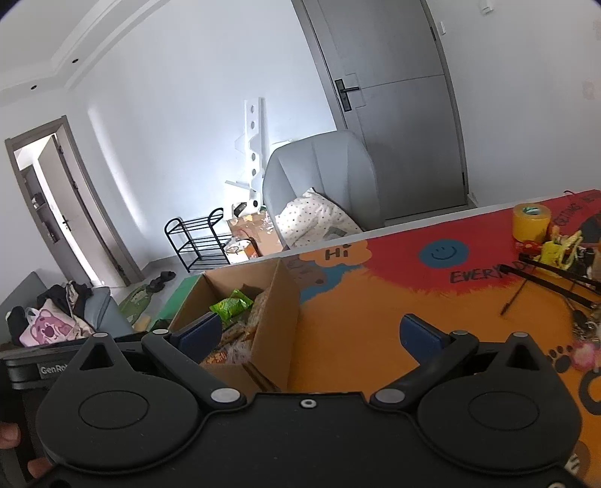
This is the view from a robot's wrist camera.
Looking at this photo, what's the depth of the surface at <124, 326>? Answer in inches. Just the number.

58.7

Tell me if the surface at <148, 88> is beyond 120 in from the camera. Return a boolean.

False

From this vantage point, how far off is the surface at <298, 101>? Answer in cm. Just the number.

175.5

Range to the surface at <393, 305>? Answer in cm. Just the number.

40.7

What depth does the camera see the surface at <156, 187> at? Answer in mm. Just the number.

2282

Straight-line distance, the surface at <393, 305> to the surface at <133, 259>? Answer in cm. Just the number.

299.8

